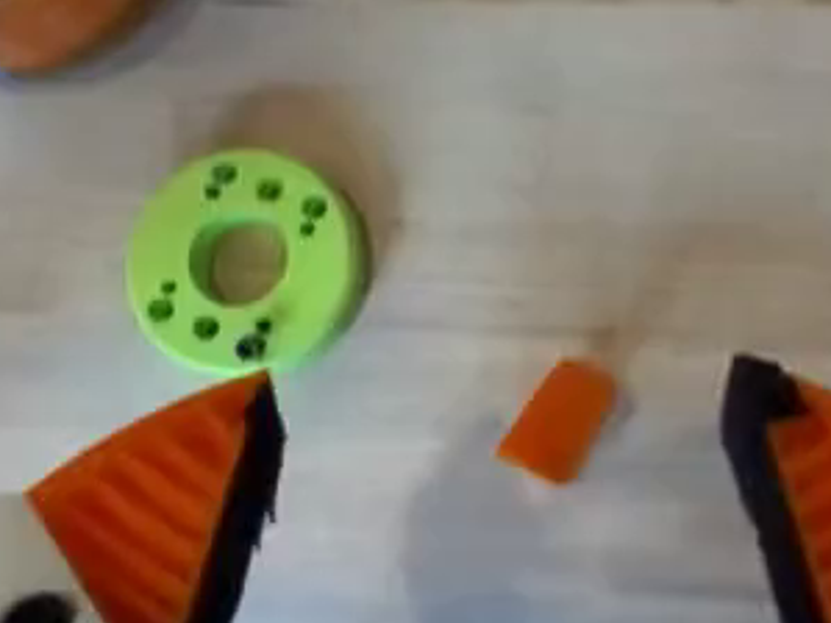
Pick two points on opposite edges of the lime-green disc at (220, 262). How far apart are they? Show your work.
Actual size ≈ 9.3 cm
Edges: (129, 262), (365, 262)
Size in the image = 365 − 129 = 236 px
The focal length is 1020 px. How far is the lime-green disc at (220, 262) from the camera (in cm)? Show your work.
Depth = focal length × actual size ÷ size in the image = 1020 × 9.3 ÷ 236 = 40.2 cm
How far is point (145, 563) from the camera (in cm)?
13.2
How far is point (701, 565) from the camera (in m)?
0.37
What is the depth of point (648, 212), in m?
0.40
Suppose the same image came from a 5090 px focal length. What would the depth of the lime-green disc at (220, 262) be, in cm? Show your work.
Depth = focal length × actual size ÷ size in the image = 5090 × 9.3 ÷ 236 = 200.6 cm
